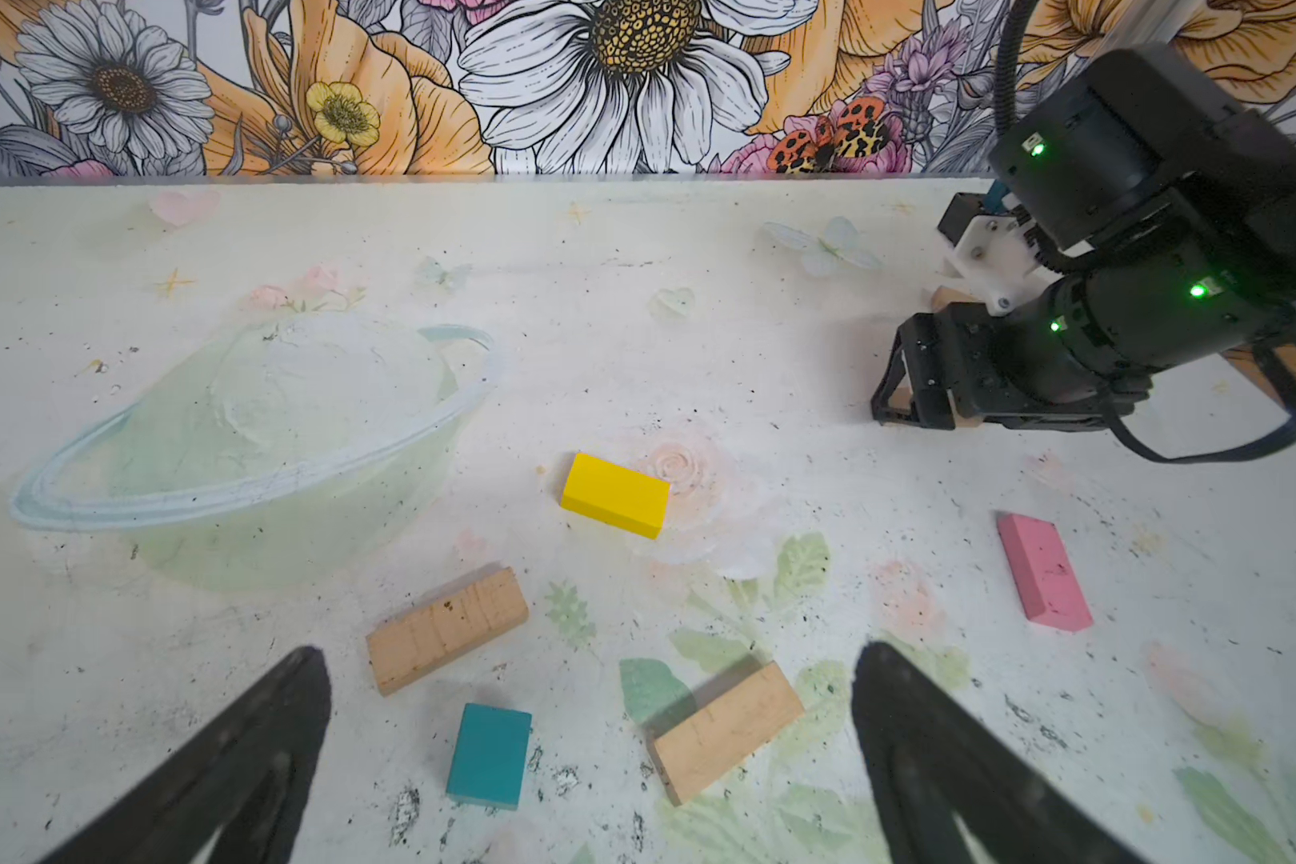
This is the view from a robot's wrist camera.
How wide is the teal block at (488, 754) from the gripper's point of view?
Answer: Best guess: 3.0 cm.
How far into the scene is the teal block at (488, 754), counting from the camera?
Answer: Roughly 22.3 cm from the viewpoint.
